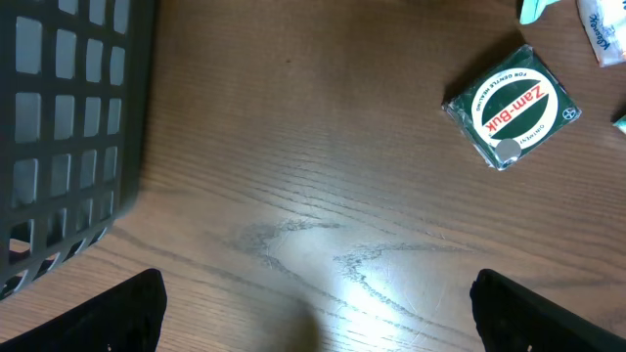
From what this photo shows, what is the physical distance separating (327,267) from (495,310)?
21.1cm

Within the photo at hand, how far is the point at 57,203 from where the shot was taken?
19.5 cm

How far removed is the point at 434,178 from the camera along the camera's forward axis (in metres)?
0.257

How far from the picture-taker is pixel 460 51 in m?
0.238

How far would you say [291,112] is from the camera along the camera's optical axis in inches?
10.49

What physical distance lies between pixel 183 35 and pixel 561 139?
0.315 m

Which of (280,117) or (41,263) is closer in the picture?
(41,263)

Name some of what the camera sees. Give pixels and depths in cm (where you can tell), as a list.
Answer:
- large grey mesh basket [59,127]
- small green Zam-Buk box [514,106]: 21.7 cm

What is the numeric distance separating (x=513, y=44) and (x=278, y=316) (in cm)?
30.2

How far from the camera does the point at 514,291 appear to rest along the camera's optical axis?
0.076 metres

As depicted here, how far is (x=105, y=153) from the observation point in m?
0.232

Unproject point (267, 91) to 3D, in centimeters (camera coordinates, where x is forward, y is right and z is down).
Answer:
(26.7, -4.0, -7.2)

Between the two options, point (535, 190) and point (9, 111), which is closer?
point (9, 111)

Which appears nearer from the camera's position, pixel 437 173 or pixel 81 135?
pixel 81 135

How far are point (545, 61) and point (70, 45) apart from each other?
0.313m

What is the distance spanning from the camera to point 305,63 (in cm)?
25.8

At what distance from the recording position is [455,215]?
26.0cm

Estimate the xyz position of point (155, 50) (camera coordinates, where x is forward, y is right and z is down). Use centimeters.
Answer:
(27.6, -14.1, -11.1)
